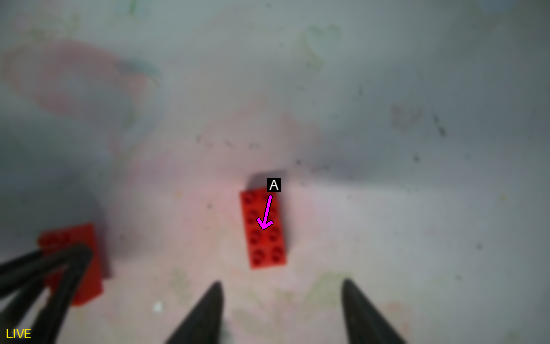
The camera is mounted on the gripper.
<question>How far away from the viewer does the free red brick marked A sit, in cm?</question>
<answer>16.7</answer>
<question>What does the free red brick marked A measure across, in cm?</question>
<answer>3.2</answer>
